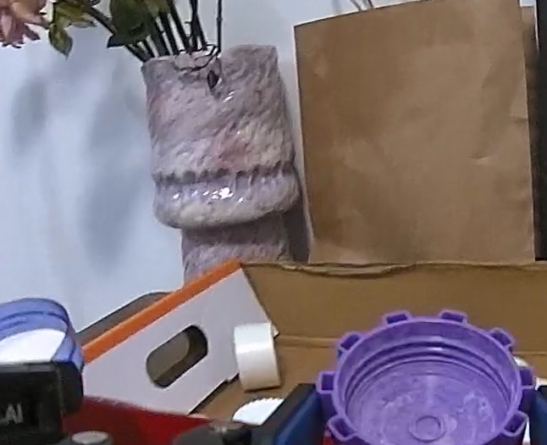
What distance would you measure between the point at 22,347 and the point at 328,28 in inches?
15.91

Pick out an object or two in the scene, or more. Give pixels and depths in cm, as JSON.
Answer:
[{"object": "white tape roll", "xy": [257, 355], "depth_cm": 41.1}, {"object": "purple notched cap", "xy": [427, 406], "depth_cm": 14.3}, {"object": "brown paper bag", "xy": [418, 130], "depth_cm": 49.6}, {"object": "blue lid", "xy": [5, 330], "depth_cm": 24.7}]

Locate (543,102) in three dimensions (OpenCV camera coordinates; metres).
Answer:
(0.185, -0.086, 0.406)

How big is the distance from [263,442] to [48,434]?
67mm

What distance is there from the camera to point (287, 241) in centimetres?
59.5

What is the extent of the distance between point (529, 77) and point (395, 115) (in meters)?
0.114

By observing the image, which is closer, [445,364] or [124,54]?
[445,364]

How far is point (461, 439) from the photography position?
0.135 metres

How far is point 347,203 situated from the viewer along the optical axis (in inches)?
21.60

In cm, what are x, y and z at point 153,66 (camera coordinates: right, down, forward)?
(-10.7, -13.2, 52.7)

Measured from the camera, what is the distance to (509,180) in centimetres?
46.6

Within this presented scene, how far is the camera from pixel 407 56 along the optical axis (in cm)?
49.7

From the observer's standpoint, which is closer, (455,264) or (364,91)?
(455,264)

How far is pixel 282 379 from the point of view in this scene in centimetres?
44.1

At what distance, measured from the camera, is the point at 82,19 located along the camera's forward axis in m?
0.536

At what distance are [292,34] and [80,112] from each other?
0.301 meters

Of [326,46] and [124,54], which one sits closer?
[326,46]

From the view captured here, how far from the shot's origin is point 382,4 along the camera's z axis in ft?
1.822
